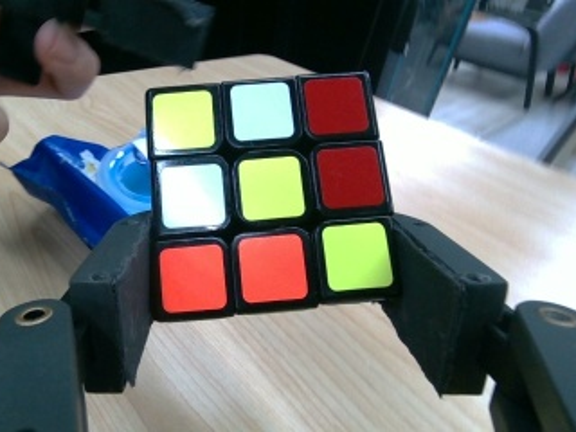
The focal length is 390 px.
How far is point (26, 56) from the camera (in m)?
0.158
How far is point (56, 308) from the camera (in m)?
0.065
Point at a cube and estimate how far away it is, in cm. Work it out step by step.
Location: (270, 193)
Opposite edges: (153, 205), (388, 184)
Apparent span = √((388 − 153)² + (205 − 184)²) = 236 px
Actual span ≈ 5.9 cm
Distance = focal length × actual span / apparent span = 390 × 5.9 / 236 = 9.8 cm
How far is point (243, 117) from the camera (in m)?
0.106
